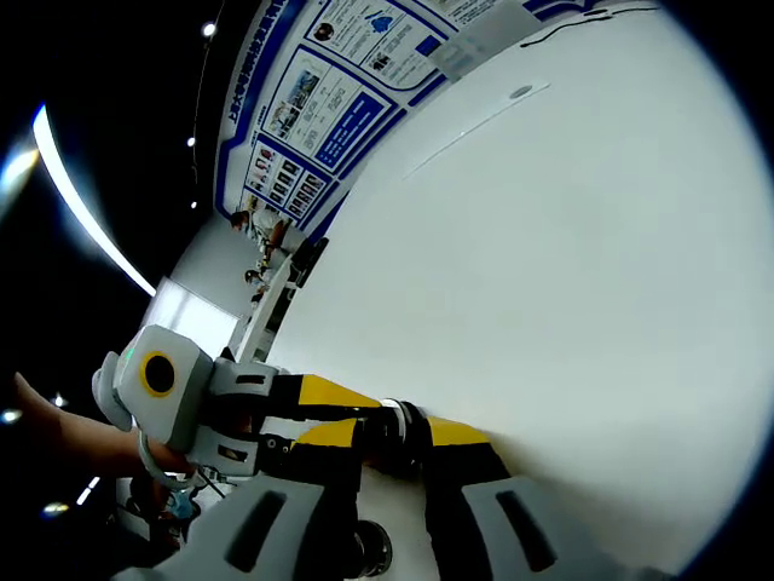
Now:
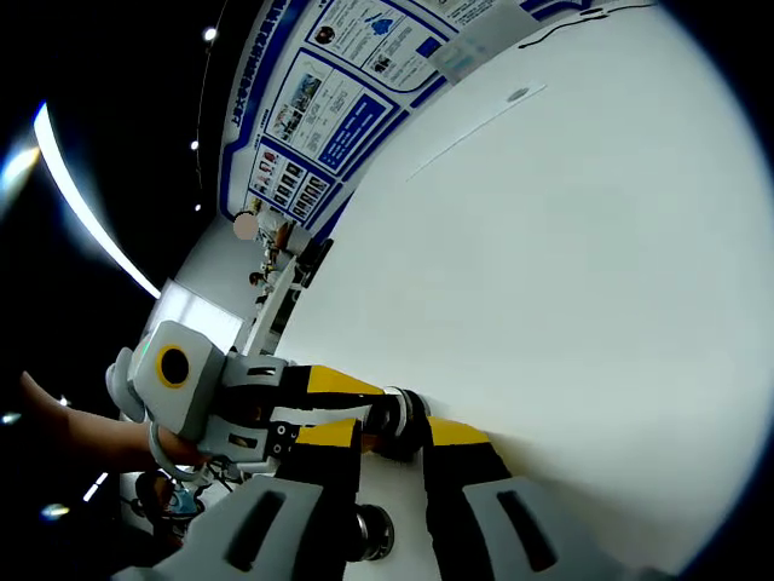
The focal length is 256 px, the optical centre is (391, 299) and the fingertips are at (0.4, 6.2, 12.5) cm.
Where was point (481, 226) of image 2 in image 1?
[479, 229]
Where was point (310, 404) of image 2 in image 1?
[302, 415]
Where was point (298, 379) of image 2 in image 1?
[289, 389]
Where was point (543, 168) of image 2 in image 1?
[544, 169]
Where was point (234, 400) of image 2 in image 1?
[222, 409]
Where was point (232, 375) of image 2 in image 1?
[220, 383]
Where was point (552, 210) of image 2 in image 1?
[552, 212]
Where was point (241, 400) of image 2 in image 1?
[230, 409]
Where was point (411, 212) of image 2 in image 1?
[407, 213]
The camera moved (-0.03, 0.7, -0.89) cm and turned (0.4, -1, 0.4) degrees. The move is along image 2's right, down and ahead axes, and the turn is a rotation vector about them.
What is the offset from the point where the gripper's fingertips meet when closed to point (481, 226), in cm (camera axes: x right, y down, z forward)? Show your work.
Match in image 1: (479, 229)
Lens distortion: small
With the camera's turn undone = (479, 229) rotated by (-0.4, 1, -0.4) degrees = (483, 230)
Disparity in y = 230 - 226 = 4 px, too small to triangulate
Estimated depth ~ 18.4 cm
Right of the camera ~ 6.9 cm
Down from the camera ~ -5.6 cm
From the fingertips = (right, down, depth) - fingertips = (6.9, -5.6, 18.4) - (0.4, 6.2, 12.5) = (6.5, -11.8, 5.9) cm
Would closing now pinch that exact spot? no
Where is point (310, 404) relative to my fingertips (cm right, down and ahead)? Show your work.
Match in image 1: (302, 415)
Lens distortion: too large to triangulate
Estimated depth ~ 14.3 cm
Right of the camera ~ -5.0 cm
Down from the camera ~ 6.5 cm
From the fingertips = (right, down, depth) - fingertips = (-5.0, 6.5, 14.3) - (0.4, 6.2, 12.5) = (-5.4, 0.3, 1.8) cm
Would closing now pinch that exact spot? no
